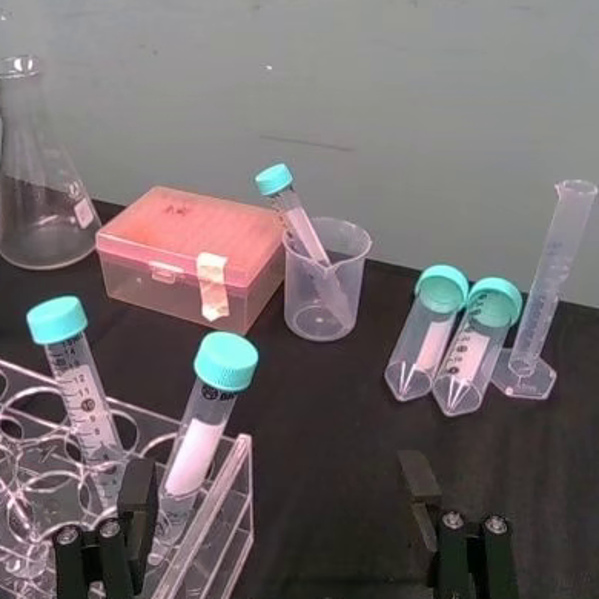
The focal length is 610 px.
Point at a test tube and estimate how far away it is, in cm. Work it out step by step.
Pixel: (441, 284)
Edges: (404, 325), (448, 341)
Apparent size = √((448 − 404)² + (341 − 325)²) = 47 px
Actual size ≈ 2.9 cm
Depth = focal length × actual size ÷ apparent size = 610 × 2.9 ÷ 47 = 37.6 cm
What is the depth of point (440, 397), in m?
0.357
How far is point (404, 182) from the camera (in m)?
0.701
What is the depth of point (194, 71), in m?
0.745
